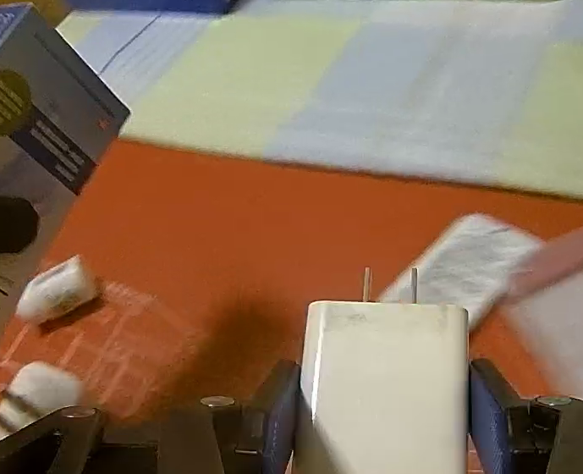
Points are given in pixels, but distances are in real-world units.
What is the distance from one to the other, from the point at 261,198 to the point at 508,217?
14.8cm

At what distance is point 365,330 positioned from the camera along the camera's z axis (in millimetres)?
134

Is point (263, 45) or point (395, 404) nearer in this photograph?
point (395, 404)

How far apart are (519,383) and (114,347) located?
216 mm

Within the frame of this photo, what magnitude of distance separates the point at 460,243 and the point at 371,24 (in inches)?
9.05

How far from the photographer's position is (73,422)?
90 mm

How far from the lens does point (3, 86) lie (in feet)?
0.600

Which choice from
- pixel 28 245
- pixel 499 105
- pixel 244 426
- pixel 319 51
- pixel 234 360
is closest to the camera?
pixel 244 426

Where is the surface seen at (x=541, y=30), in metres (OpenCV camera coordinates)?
(0.177, -0.150, 0.414)

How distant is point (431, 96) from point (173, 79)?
21.6 centimetres

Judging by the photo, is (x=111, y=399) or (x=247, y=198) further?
(x=247, y=198)

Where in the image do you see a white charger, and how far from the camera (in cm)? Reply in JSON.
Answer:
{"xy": [382, 407], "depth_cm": 12.5}

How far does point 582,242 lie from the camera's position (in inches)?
11.67

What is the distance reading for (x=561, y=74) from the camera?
37.9 cm

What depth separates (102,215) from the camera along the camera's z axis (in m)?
0.422

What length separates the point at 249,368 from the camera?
31.2cm

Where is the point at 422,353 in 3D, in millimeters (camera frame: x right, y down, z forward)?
(27, 25, 129)

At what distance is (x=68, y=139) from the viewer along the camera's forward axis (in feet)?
0.663

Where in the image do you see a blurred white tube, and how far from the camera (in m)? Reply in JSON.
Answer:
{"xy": [58, 291], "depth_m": 0.356}
